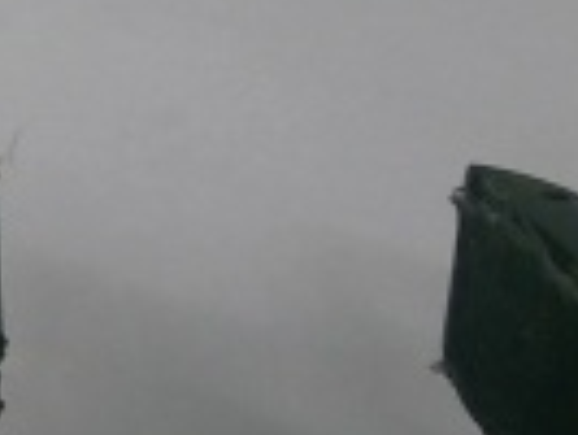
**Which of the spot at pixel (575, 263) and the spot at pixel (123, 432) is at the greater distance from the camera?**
the spot at pixel (123, 432)

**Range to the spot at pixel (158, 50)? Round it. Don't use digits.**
sixteen centimetres

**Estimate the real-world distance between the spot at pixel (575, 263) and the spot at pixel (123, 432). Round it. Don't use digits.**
six centimetres

